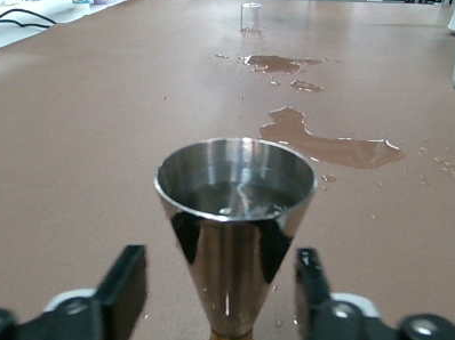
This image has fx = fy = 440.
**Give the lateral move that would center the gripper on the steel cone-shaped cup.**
Maybe 0.006 m right.

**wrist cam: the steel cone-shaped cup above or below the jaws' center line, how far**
0.036 m up.

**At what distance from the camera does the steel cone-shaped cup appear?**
Estimated at 0.152 m.

